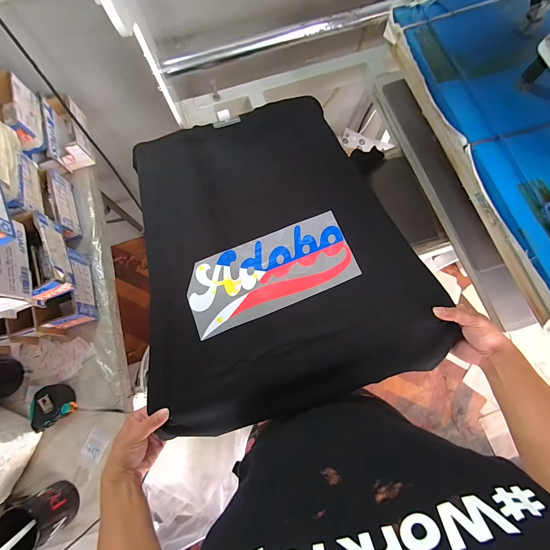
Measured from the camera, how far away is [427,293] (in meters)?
0.485

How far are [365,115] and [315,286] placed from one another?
0.982 meters

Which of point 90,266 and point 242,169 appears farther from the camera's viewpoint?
point 90,266

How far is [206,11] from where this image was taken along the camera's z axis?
0.703 meters

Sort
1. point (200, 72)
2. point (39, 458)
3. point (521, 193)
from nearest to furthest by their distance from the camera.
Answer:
point (521, 193), point (39, 458), point (200, 72)

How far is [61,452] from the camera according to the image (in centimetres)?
57.7

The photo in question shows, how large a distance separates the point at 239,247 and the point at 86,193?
0.505 meters

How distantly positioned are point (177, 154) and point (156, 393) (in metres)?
0.462

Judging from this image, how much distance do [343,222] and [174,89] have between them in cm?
61.4

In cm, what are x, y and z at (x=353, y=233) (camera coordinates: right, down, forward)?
(14.5, -7.7, 52.3)

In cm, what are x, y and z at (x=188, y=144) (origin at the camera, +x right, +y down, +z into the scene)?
(-18.3, -27.6, 59.8)

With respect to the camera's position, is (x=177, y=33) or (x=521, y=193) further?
(x=177, y=33)

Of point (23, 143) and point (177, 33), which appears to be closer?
point (23, 143)

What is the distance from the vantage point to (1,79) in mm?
660

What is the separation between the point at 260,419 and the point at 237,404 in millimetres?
44

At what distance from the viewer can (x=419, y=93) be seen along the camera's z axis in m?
0.508

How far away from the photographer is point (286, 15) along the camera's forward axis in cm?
77.7

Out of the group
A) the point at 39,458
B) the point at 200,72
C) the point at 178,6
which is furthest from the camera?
the point at 200,72

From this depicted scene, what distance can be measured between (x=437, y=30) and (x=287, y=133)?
31.5cm

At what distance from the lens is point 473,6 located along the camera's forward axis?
0.502 meters

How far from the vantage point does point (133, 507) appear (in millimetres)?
391

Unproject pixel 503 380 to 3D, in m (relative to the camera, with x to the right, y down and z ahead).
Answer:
(0.335, 0.155, 0.416)

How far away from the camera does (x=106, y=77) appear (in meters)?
0.704
